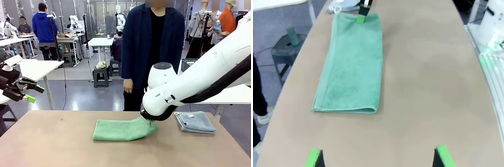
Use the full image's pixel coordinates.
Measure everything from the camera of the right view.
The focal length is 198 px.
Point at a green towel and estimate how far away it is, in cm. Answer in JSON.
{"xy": [351, 62], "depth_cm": 58.0}
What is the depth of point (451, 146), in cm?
42.2
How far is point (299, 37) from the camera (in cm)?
142.5
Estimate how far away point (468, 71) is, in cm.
55.8
